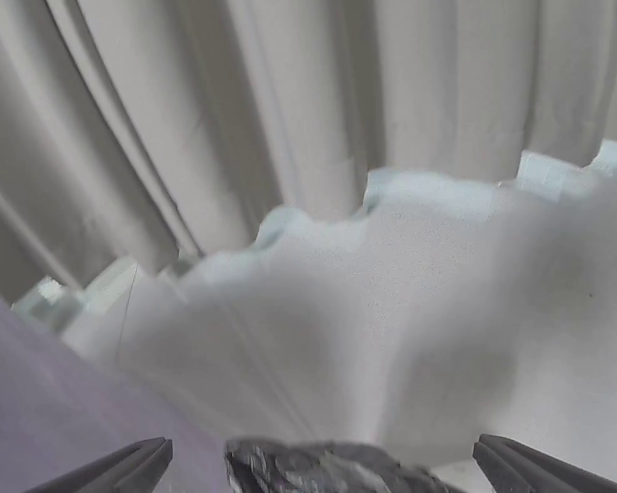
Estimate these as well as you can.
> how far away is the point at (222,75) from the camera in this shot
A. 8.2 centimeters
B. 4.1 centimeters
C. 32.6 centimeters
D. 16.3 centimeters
C
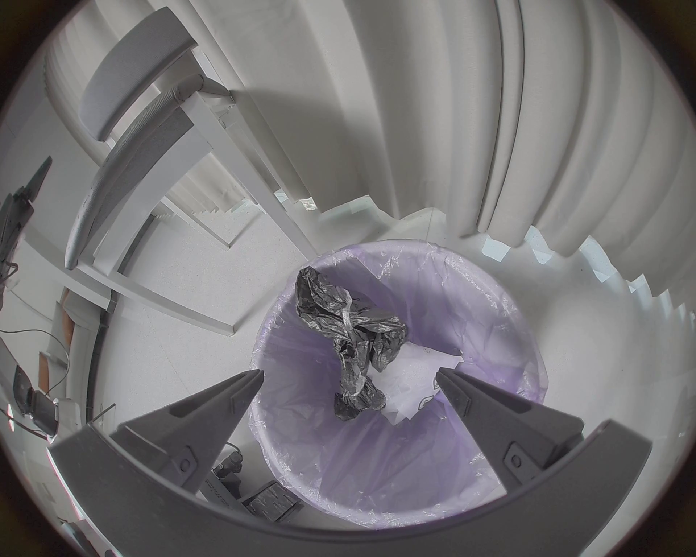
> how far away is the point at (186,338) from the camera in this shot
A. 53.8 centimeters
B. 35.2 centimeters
A
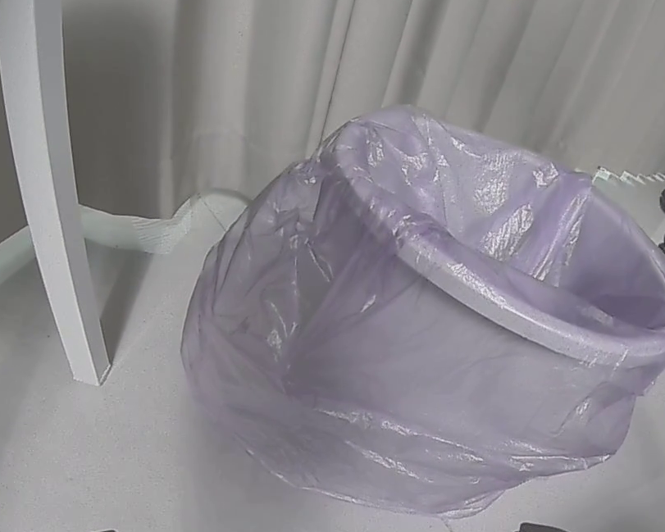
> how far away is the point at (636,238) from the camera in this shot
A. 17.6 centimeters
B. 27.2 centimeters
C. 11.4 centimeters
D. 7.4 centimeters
B
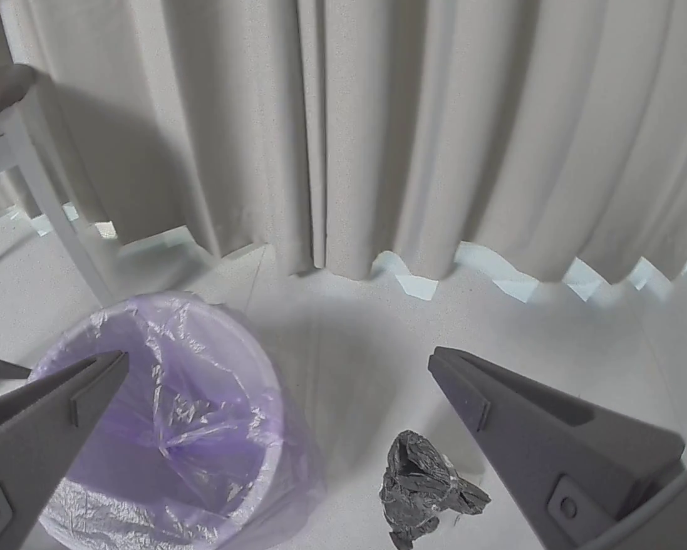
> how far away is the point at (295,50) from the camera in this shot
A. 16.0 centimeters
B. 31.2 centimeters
B
